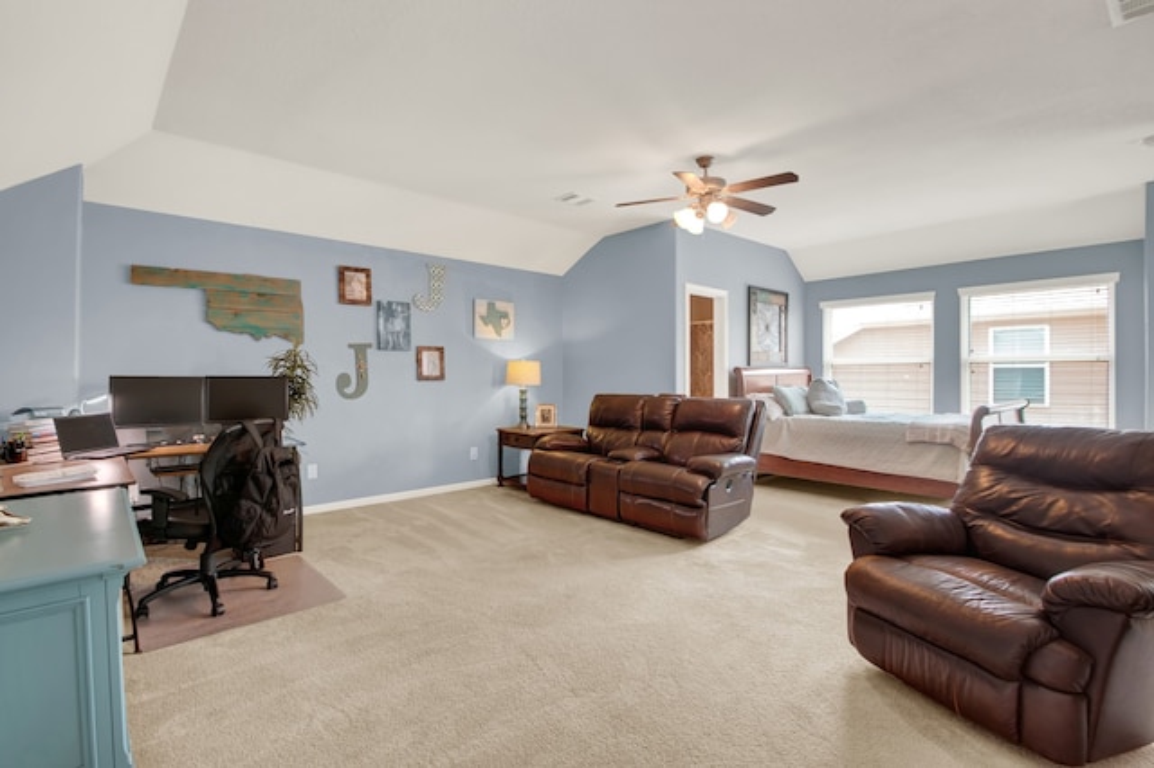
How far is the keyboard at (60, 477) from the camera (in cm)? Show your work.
Endpoints: (13, 482), (97, 470)
Real span ~ 36.2 cm
Span in the image = sqrt((97 - 13)**2 + (482 - 470)**2) = 85 px
Focal length ~ 570 px
Distance = focal length * real span / span in the image = 570 * 36.2 / 85 = 242.8 cm
